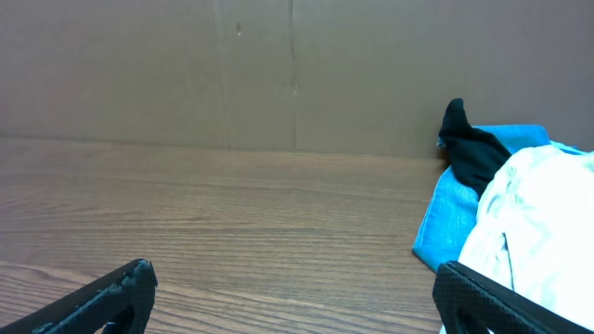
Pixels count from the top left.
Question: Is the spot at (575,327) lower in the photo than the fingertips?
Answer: Yes

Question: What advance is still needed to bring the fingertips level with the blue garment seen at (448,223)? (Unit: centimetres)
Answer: 26.2 cm

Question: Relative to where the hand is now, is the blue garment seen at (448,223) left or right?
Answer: Right

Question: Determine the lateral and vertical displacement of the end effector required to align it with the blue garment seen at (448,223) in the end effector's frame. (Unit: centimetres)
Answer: Right: 20.4 cm and down: 16.4 cm

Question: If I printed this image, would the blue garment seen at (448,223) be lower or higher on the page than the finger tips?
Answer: Higher

